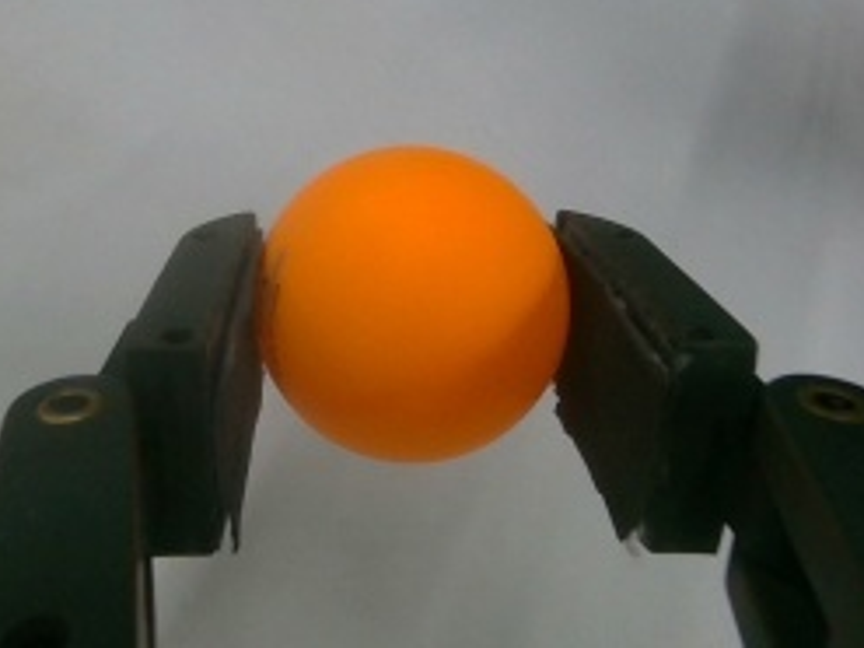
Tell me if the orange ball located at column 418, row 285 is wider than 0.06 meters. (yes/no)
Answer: no
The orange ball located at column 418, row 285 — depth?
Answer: 0.07 meters
